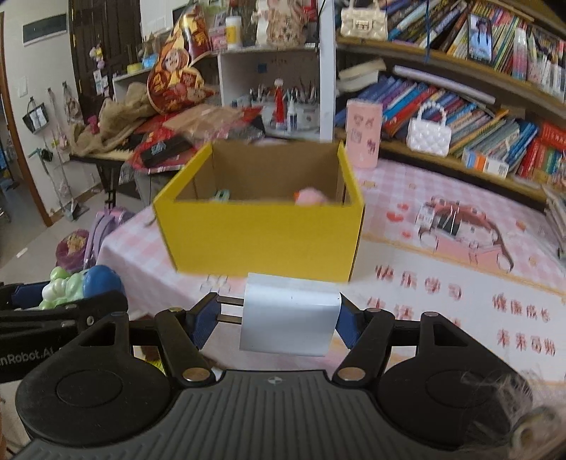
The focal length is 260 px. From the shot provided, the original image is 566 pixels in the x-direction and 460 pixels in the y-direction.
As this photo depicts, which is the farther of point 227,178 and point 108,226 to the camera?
point 108,226

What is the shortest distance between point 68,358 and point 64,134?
2.689 m

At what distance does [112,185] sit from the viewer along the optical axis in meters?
1.231

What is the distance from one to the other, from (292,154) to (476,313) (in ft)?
1.287

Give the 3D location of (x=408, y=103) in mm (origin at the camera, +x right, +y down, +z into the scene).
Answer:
(388, -377, 618)

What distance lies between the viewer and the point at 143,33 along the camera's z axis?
43.03 inches

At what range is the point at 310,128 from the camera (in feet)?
2.840

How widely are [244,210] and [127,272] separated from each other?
0.277 meters

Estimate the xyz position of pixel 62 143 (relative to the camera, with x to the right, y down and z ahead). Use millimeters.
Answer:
(-1891, -816, 1709)

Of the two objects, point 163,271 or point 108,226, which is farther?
point 108,226

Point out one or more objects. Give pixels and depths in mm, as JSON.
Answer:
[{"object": "binder clip", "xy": [447, 220], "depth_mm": 410}, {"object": "white pearl handbag", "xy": [428, 132], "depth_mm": 584}, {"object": "pink toy", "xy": [309, 196], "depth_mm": 419}, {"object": "white plug adapter", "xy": [288, 316], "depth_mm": 117}, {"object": "pink cup", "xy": [364, 132], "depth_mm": 561}]

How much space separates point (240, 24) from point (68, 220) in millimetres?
2228

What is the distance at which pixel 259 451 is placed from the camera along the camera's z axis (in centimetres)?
3.5

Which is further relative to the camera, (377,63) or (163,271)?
(377,63)

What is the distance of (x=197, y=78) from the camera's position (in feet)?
2.604

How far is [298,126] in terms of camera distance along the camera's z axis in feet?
2.795

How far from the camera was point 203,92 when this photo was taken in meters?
0.864

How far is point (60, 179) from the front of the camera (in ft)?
5.978
